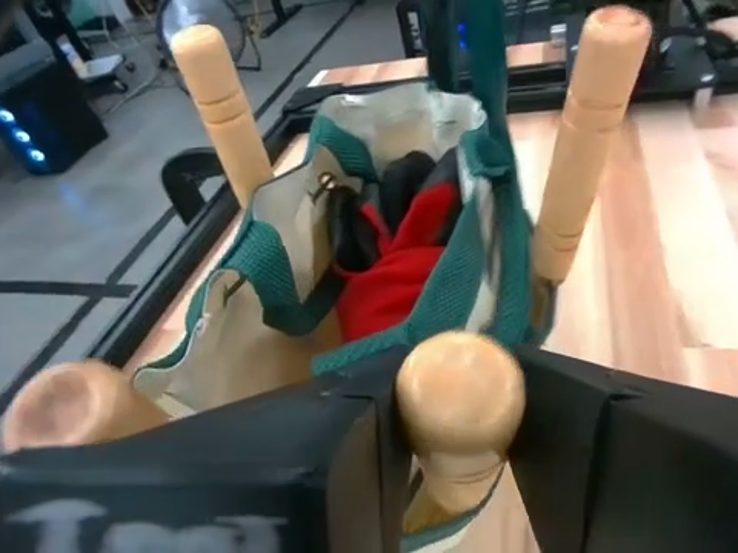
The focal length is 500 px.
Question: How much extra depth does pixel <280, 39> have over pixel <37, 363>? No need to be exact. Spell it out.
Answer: two thousand one hundred sixty-eight millimetres

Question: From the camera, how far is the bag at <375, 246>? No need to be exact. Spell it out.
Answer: two hundred twenty-one millimetres

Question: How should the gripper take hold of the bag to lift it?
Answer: Grip it by its sturdy green straps and lift slowly and upright so that nothing inside spills out.

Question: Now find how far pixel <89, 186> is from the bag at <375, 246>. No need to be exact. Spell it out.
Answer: two thousand nine hundred sixty-six millimetres

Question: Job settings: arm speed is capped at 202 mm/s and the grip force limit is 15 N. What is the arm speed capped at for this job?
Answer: The arm speed is capped at 202 mm/s.

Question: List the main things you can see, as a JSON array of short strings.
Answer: ["canvas bag with green trim", "red and black fabric items", "pale wooden rods", "black gripper parts", "wooden work surface", "fan", "black box with blue lights", "grey floor with dark lines"]

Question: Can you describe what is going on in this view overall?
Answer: An open canvas bag with green trim sits on a wooden work surface, with red and black fabric items inside it. Pale wooden rods stand up around the bag, and dark gripper parts fill the lower edge of the view. Behind the surface is a grey floor with dark lines, a fan and a black box with blue lights.

